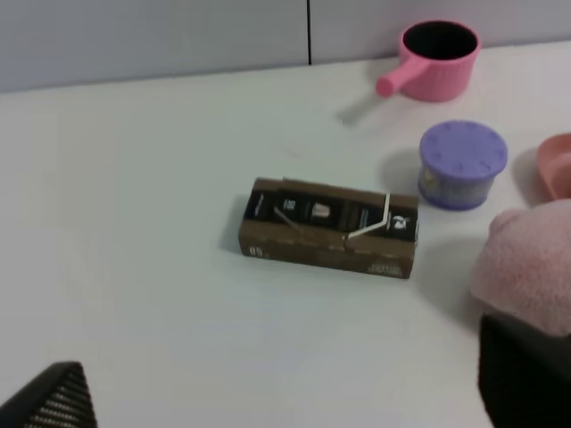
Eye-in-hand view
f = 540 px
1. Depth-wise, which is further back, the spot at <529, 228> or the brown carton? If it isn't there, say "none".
brown carton
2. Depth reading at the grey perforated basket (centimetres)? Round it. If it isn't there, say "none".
none
